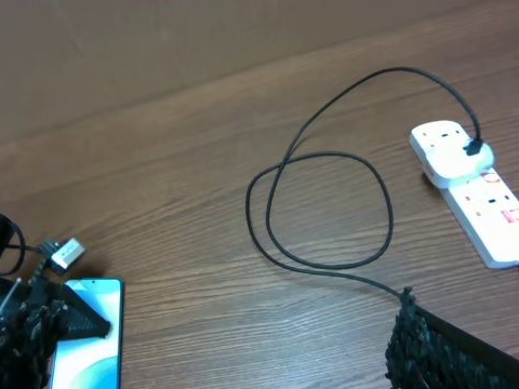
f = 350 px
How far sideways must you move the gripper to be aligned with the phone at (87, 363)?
179 mm to the left
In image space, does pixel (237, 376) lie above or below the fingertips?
below
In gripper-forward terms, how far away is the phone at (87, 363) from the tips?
around 239 mm
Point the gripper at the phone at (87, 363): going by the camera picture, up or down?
down
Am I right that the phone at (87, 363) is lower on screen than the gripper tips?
yes
